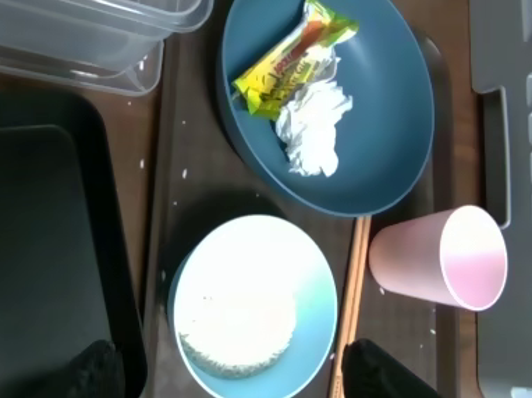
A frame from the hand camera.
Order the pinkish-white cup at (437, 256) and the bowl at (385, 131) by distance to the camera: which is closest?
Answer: the pinkish-white cup
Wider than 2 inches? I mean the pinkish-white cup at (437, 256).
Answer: yes
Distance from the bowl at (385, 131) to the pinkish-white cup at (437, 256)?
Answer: 5.0 inches
